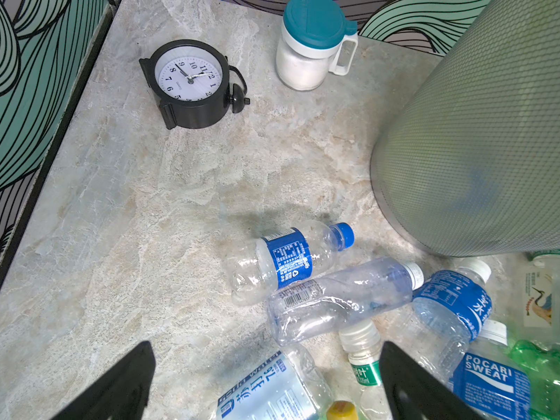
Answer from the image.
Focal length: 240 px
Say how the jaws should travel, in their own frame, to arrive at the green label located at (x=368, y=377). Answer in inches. In the end effector's own frame, reaching the green label located at (x=368, y=377) takes a move of 4.1 in to the right, 6.1 in down and 3.2 in forward.
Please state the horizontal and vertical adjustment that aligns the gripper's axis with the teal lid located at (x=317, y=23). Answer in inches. To line the gripper up with the teal lid located at (x=317, y=23) in its own frame, it should move 2.7 in to the right and 6.2 in up.
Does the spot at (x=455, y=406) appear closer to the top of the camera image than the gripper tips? No.
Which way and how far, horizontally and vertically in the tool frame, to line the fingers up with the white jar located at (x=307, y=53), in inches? To line the gripper up with the white jar located at (x=307, y=53) in its own frame, it should move 2.3 in to the right and 5.0 in up.
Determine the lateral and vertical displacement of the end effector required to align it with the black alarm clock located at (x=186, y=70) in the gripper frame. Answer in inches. Go 4.1 in to the left and 4.3 in up.
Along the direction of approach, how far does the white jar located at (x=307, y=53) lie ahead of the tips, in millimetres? Roughly 304 mm ahead of the tips.
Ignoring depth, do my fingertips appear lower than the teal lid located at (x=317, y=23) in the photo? Yes.
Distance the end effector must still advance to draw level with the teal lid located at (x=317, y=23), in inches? The teal lid located at (x=317, y=23): 12.3 in.
